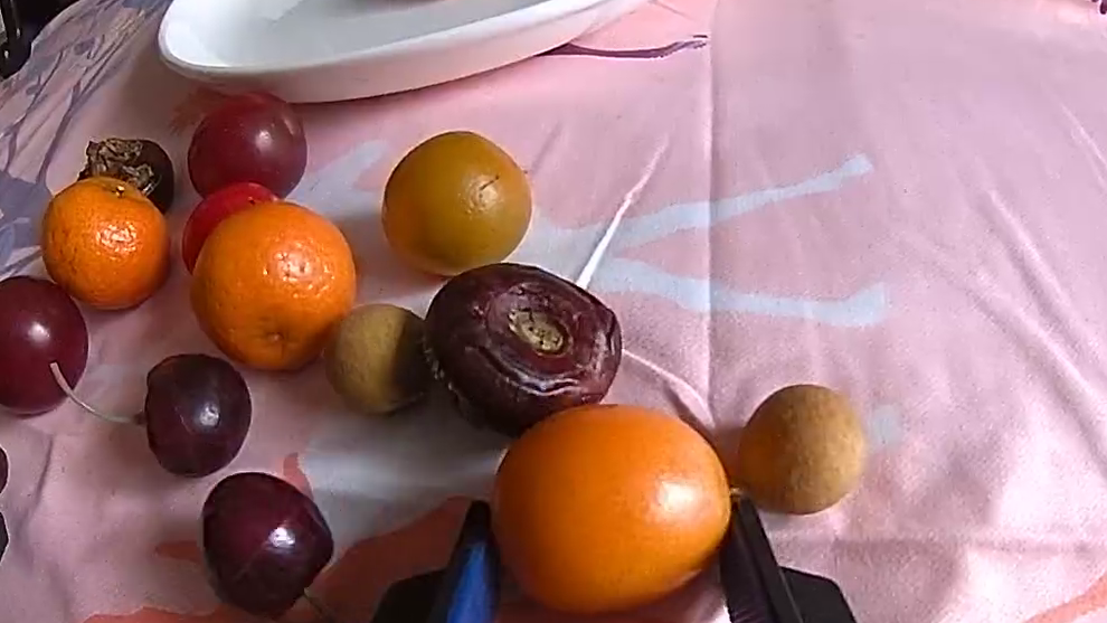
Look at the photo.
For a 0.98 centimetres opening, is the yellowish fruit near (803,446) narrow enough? no
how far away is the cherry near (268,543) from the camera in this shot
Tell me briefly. The cherry near (268,543) sits about 11.2 centimetres away.
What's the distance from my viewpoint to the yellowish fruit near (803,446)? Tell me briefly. 11.8 centimetres or so.
